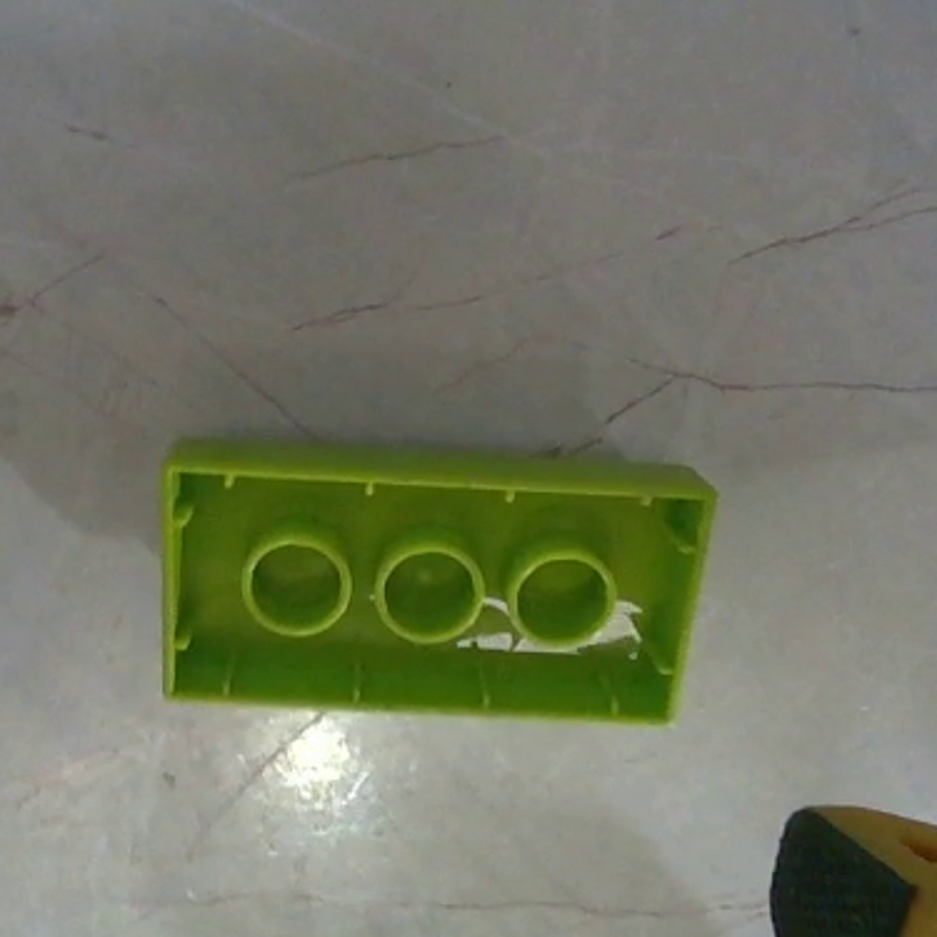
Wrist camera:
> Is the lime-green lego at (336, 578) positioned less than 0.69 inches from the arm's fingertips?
No.
